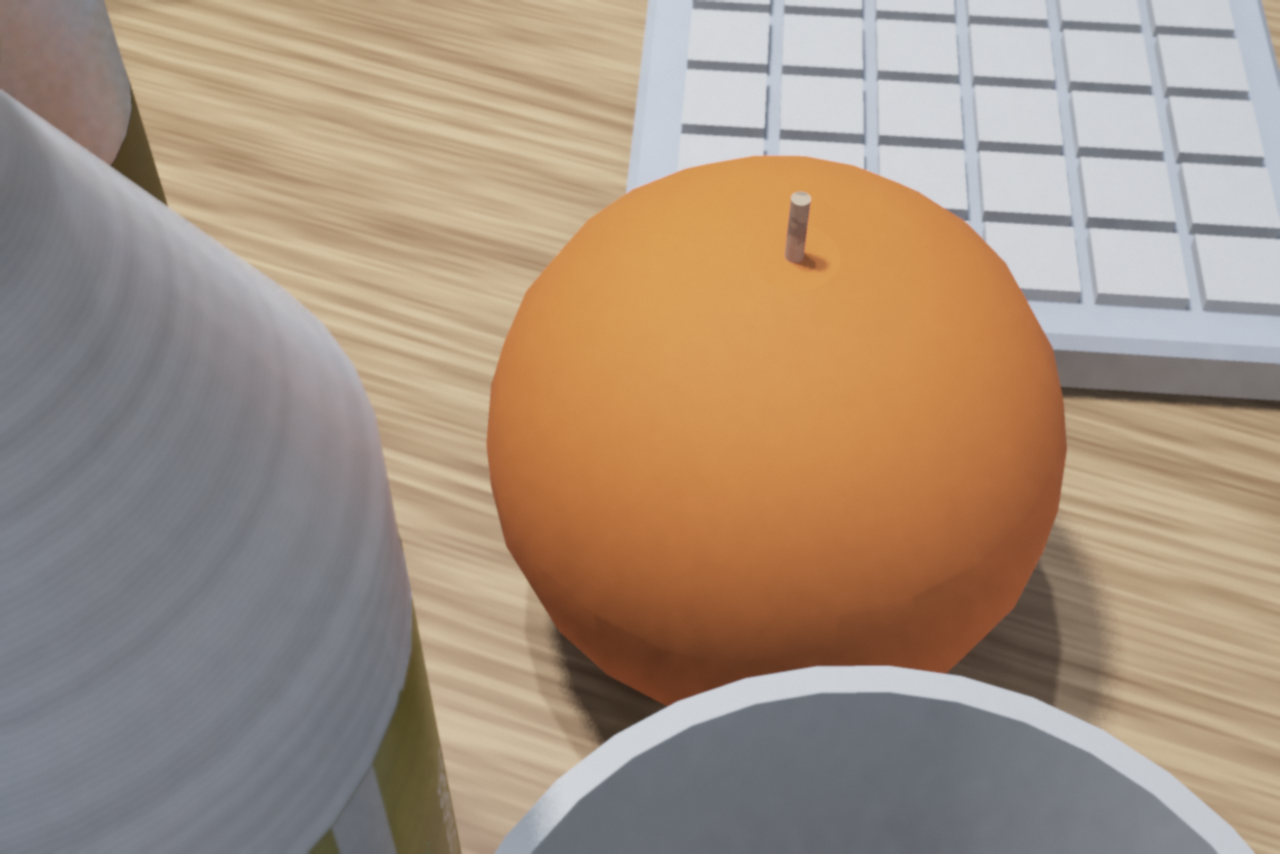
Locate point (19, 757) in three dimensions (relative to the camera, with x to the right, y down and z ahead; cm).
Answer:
(-3.9, 2.1, 10.1)

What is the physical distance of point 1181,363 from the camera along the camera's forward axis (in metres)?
0.28

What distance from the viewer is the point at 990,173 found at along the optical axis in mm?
305

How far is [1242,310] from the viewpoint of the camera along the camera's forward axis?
0.943 feet

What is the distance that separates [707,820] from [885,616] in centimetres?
4.4

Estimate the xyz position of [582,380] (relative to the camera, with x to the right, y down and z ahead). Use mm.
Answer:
(-7, -6, 209)

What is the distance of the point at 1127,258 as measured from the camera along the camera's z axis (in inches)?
11.49

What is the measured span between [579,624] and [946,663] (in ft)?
0.17

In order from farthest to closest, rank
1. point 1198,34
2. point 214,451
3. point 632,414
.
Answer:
point 1198,34 > point 632,414 > point 214,451

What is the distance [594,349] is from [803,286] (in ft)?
0.09

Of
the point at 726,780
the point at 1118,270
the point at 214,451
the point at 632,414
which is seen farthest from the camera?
the point at 1118,270

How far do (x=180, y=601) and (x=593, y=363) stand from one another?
0.352 ft

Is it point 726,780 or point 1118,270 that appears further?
point 1118,270

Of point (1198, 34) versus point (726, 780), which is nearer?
point (726, 780)

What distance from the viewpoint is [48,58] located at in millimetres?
175

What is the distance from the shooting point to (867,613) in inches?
8.06

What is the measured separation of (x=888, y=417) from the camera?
200mm

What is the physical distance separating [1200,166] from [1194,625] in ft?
0.30

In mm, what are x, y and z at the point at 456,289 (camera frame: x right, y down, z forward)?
(-35, -26, 309)

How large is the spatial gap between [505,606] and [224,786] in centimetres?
15.6

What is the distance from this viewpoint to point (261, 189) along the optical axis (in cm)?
32.5

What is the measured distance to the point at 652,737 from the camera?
16.1cm

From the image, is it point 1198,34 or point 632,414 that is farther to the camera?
point 1198,34
